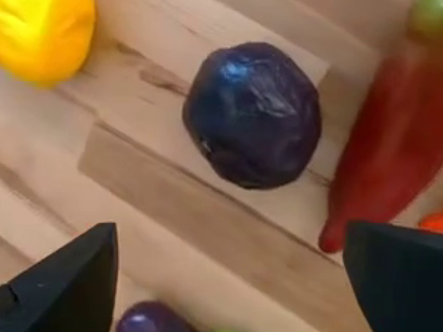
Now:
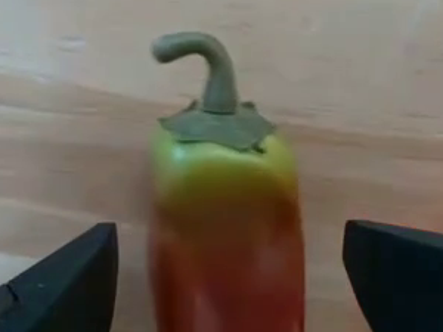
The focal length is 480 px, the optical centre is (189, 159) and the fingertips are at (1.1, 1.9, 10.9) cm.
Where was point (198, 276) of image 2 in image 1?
[415, 82]
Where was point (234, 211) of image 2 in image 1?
out of view
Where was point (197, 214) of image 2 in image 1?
[438, 41]
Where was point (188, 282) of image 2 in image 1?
[404, 84]
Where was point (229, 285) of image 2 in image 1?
[433, 95]
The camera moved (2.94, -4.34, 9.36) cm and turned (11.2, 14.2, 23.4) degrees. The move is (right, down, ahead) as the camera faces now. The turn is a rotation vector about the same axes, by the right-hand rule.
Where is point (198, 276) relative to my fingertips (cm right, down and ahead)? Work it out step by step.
In image 1: (415, 82)
Lens distortion: small
Without the rotation = (415, 82) rotated by (-11.2, -14.2, -23.4) degrees = (256, 124)
Disparity in y = 124 − 276 = -152 px
Pixels from centre = 124 − 159 = -35 px
Depth = (focal length × move down − pixels from centre × move ahead) ÷ disparity = (480 × (-4.34) − (-35) × 9.36) ÷ (-152) = (-2083.2 − (-327.6)) ÷ (-152) = -1755.6 ÷ (-152) = 11.5 cm
Right of the camera = (x − centre x) × depth ÷ focal length = (198 − 189) × 11.5 ÷ 480 = 0.2 cm
Down from the camera = (y − centre y) × depth ÷ focal length = (276 − 159) × 11.5 ÷ 480 = 2.8 cm
Offset = (right, down, depth) − fingertips = (0.2, 2.8, 11.5) − (1.1, 1.9, 10.9) = (-0.9, 0.9, 0.6) cm
Between the fingers? maybe
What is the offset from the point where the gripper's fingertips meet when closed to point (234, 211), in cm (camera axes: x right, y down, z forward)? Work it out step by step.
In image 1: out of view, so can't triangulate
Depth ≈ 11.5 cm
Right of the camera = (x − centre x) × depth ÷ focal length = (234 − 189) × 11.5 ÷ 480 = 1.1 cm
Down from the camera = (y − centre y) × depth ÷ focal length = (211 − 159) × 11.5 ÷ 480 = 1.2 cm
Offset = (right, down, depth) − fingertips = (1.1, 1.2, 11.5) − (1.1, 1.9, 10.9) = (0.0, -0.7, 0.6) cm
Between the fingers? maybe
